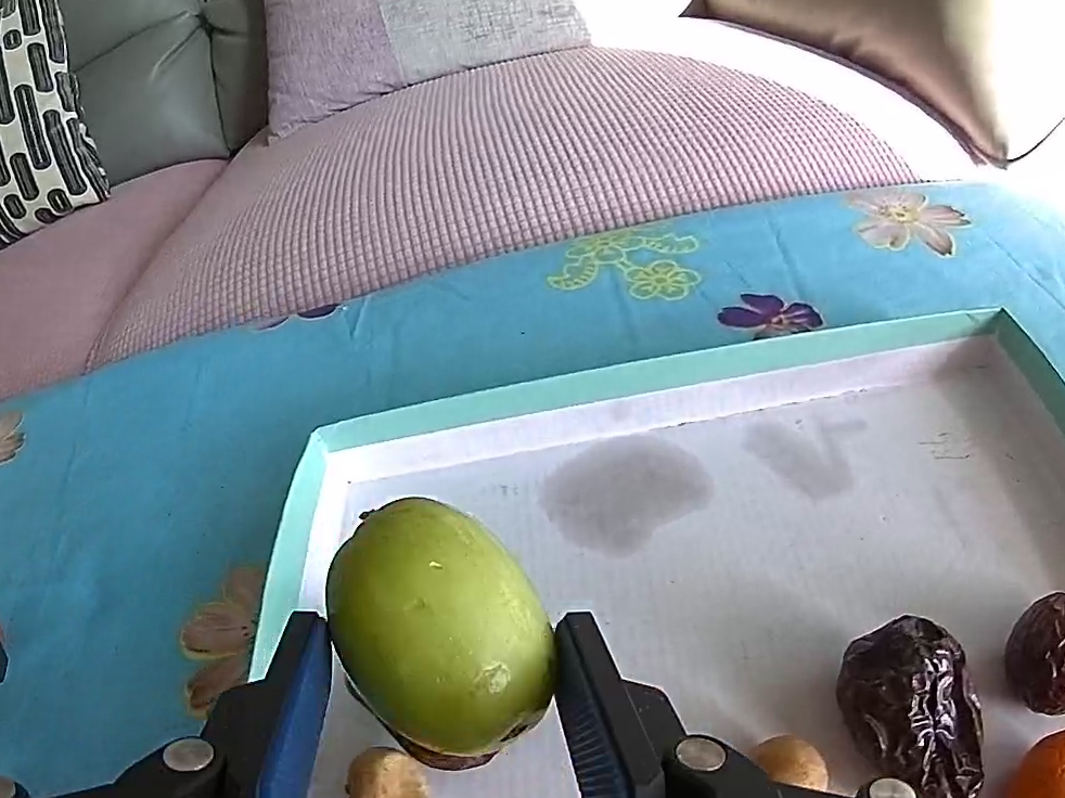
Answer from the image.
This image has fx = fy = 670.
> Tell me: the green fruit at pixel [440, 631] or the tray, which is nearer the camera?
green fruit
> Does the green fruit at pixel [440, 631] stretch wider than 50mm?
no
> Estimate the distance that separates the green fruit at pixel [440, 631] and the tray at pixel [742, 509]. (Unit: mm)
148
